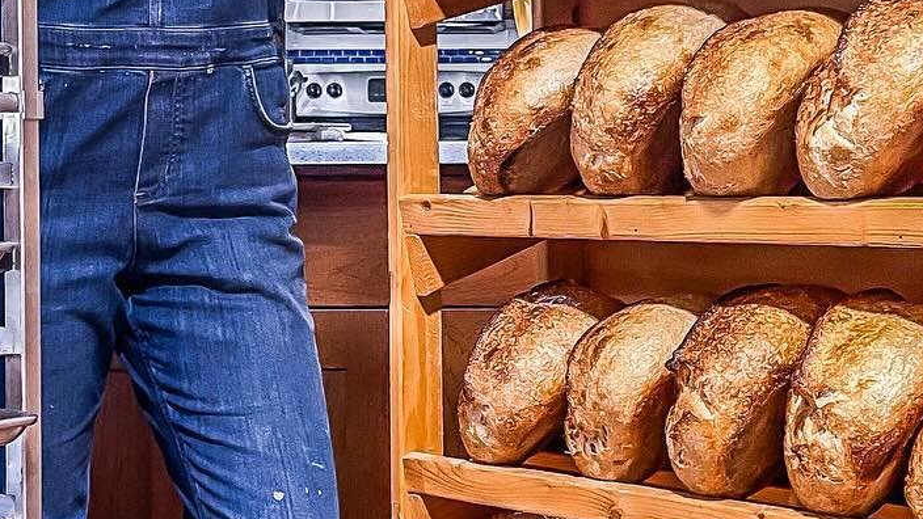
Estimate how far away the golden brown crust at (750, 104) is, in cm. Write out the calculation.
Endpoints: (779, 11), (724, 197)
True size ≈ 17.2 cm
Size in the image = √((779 - 724)² + (197 - 11)²) = 194 px
Focal length ≈ 1890 px
Depth = focal length · true size / size in the image = 1890 · 17.2 / 194 = 167.6 cm
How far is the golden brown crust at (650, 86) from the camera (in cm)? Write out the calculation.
Endpoints: (665, 4), (605, 197)
True size ≈ 19.1 cm
Size in the image = √((665 - 605)² + (197 - 4)²) = 202 px
Depth = focal length · true size / size in the image = 1890 · 19.1 / 202 = 178.7 cm
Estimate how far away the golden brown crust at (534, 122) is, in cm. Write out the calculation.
Endpoints: (544, 31), (513, 195)
True size ≈ 16.9 cm
Size in the image = √((544 - 513)² + (195 - 31)²) = 167 px
Depth = focal length · true size / size in the image = 1890 · 16.9 / 167 = 191.3 cm
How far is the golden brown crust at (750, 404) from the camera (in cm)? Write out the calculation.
Endpoints: (771, 285), (700, 495)
True size ≈ 20.1 cm
Size in the image = √((771 - 700)² + (495 - 285)²) = 222 px
Depth = focal length · true size / size in the image = 1890 · 20.1 / 222 = 171.1 cm
